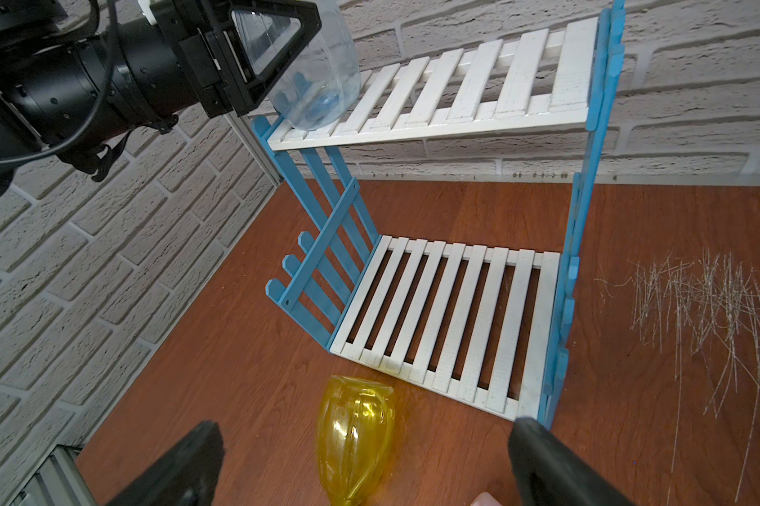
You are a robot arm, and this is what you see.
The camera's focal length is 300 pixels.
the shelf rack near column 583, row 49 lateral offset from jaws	right: 14 cm
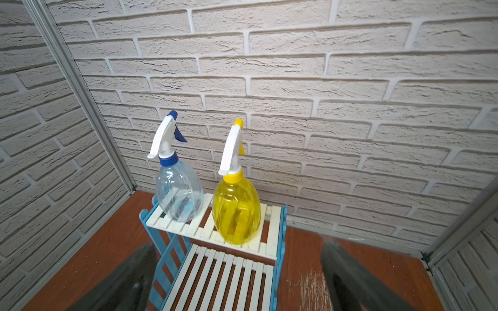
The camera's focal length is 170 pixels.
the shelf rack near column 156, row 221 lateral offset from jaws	left: 18 cm
